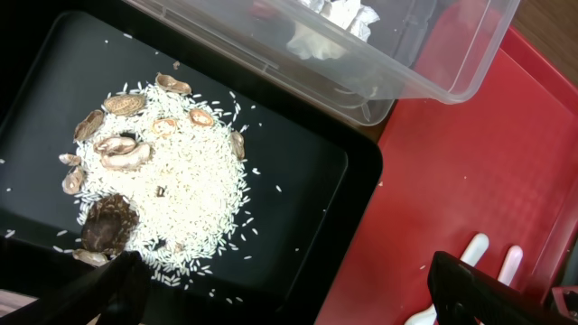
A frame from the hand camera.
Given the spot at pixel (x=117, y=193) and the spot at pixel (x=380, y=147), return the one farther from the camera. Use a full sentence. Checking the spot at pixel (x=117, y=193) against the spot at pixel (x=380, y=147), the farther from the camera turns out to be the spot at pixel (x=380, y=147).
Is the spot at pixel (x=379, y=202) further away from the camera than the spot at pixel (x=94, y=56)? Write 1 for yes and 0 for no. 1
How far into the scene is the spot at pixel (x=438, y=290), counting from the camera? Use a full sentence. From the lens, the spot at pixel (x=438, y=290) is about 89 millimetres away.
Is the spot at pixel (x=564, y=82) at less than 200 millimetres from the camera? Write 1 for yes and 0 for no. 0
distance from camera to the spot at pixel (x=208, y=54)? Use a full sentence. Relative to the camera, the spot at pixel (x=208, y=54) sits at a depth of 200 millimetres.
